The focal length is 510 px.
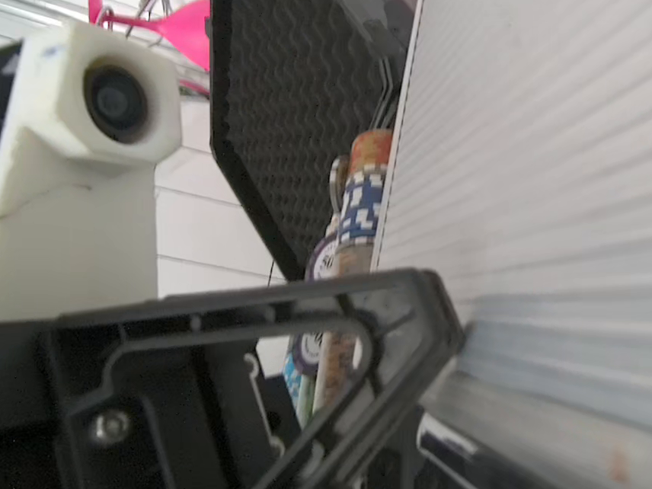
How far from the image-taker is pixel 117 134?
148 millimetres

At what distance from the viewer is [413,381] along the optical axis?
9.7 centimetres

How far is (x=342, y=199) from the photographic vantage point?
0.929ft

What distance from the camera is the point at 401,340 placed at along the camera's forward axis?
0.10m

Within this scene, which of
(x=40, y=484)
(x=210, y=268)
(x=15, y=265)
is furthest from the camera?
(x=210, y=268)

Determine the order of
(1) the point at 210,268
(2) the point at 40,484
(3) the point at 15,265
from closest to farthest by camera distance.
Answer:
(2) the point at 40,484, (3) the point at 15,265, (1) the point at 210,268

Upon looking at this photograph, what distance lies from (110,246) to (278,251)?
1.362 feet

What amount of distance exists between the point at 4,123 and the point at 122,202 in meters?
0.03

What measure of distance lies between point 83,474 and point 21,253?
58 mm

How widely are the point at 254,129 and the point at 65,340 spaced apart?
43.1 centimetres

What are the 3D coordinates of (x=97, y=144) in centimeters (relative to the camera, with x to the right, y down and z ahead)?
(-5.4, -2.4, 14.3)

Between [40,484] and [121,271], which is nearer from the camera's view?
[40,484]

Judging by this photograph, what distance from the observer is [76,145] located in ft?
0.47

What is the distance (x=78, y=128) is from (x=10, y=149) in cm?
1.7

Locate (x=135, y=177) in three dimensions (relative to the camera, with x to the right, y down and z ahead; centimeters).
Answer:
(-5.0, -1.8, 15.8)

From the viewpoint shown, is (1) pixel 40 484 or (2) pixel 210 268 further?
(2) pixel 210 268

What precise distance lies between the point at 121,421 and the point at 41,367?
0.02 m

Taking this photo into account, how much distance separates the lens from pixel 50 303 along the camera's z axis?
145mm

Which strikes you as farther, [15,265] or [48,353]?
[15,265]

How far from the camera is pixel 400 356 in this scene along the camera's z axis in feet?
0.32

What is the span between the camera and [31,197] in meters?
0.14

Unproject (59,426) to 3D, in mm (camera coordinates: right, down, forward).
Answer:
(-48, 32, 114)

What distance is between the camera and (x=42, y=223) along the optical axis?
0.14 meters
